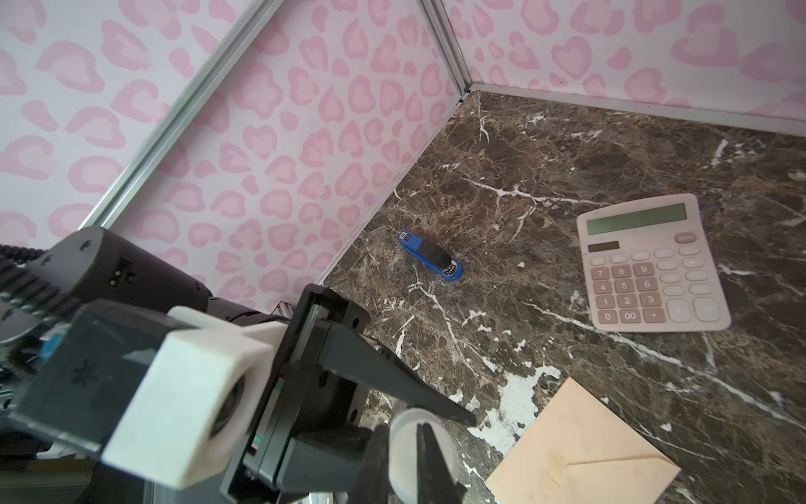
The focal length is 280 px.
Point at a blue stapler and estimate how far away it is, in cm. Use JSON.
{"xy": [429, 257], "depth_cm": 47.4}
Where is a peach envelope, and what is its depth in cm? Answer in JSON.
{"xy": [579, 450], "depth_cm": 31.5}
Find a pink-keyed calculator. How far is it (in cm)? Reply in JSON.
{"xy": [654, 266], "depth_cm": 33.2}
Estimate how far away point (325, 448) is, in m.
0.12
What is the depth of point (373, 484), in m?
0.07
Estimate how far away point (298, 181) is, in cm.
65.1
